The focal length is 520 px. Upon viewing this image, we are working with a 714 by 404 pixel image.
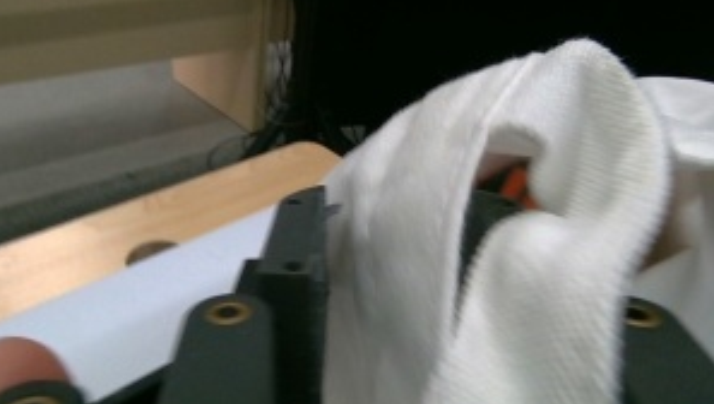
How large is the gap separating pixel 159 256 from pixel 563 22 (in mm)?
1030

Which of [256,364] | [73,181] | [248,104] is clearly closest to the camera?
[256,364]

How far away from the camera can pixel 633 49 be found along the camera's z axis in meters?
1.055

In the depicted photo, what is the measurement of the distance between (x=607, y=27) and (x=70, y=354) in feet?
3.662

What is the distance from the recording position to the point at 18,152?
1656 mm

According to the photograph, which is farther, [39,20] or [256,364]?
[39,20]

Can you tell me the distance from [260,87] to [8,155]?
85.5cm

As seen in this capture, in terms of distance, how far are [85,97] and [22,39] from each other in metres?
0.781

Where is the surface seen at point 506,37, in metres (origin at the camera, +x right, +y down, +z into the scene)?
(0.341, -0.377, 1.220)

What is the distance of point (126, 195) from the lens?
156.7 centimetres

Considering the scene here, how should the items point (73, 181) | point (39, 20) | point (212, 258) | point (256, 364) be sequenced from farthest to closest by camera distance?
point (73, 181) > point (39, 20) > point (212, 258) > point (256, 364)

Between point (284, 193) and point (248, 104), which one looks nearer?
point (284, 193)

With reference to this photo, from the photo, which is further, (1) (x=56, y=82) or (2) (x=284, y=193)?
(1) (x=56, y=82)

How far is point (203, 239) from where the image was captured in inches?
16.45

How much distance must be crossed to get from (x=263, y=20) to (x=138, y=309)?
1.591 metres

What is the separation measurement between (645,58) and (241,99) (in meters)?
1.383

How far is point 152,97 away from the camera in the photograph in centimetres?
212.4

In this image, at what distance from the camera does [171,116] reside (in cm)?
201.4

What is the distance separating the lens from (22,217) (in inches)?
55.45

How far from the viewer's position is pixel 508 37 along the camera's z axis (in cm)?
121.7

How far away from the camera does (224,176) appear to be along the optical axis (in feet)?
1.731

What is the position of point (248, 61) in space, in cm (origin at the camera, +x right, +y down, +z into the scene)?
(-39.1, -50.6, 188.6)

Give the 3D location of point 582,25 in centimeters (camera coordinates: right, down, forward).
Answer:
(46.7, -36.5, 110.3)
